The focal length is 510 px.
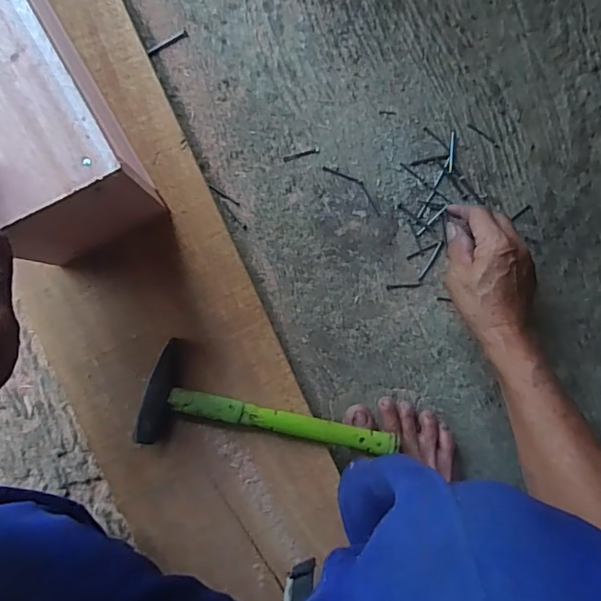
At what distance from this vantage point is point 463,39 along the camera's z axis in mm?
528

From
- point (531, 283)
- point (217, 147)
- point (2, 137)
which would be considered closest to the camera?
point (2, 137)

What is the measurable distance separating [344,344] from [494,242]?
0.184m

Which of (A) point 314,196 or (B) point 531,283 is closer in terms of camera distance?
(B) point 531,283

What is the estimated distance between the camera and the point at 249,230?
52.2 cm

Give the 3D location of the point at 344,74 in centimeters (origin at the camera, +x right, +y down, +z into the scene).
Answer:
(4.7, -23.9, 52.7)

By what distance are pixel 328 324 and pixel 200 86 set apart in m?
0.276

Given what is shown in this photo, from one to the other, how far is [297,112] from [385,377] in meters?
0.292

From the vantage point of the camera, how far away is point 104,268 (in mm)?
482

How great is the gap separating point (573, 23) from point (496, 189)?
0.211 meters

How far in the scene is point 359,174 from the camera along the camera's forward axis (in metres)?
0.527

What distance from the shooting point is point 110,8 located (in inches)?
19.00

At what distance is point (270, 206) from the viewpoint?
0.524 m

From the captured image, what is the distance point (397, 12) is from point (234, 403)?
0.437 m

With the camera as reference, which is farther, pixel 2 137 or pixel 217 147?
pixel 217 147

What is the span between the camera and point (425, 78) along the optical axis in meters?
0.527

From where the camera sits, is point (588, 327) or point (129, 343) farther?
point (588, 327)

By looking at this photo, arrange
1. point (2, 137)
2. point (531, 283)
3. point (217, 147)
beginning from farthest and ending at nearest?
point (217, 147)
point (531, 283)
point (2, 137)

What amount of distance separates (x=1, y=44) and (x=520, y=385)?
0.449 m

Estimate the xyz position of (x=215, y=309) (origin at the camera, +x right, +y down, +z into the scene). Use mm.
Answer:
(-79, 8, 487)

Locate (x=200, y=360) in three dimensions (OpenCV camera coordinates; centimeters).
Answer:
(-9.1, 5.5, 48.4)

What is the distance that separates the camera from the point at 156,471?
485 millimetres

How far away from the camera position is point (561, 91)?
0.532 meters
